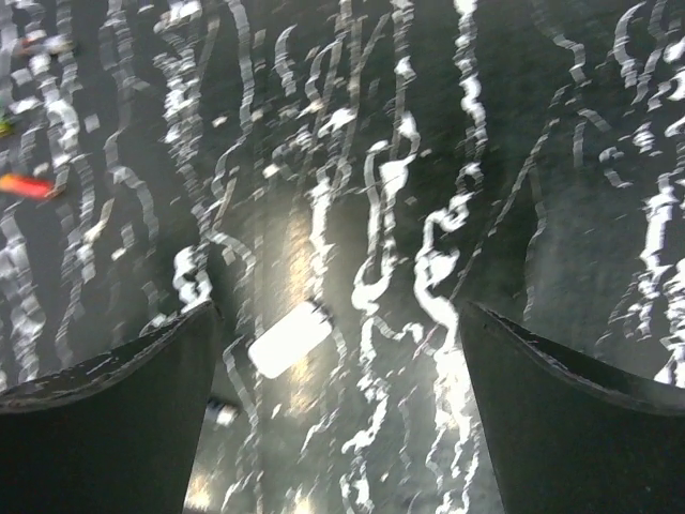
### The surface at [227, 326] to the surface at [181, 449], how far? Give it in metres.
0.190 m

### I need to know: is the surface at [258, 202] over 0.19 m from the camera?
Yes

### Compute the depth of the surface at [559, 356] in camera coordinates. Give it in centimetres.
9.6 cm

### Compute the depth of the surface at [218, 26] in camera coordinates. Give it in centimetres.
26.7 cm

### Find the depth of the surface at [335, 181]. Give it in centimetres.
26.3 cm

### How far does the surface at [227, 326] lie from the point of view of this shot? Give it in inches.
11.6 in

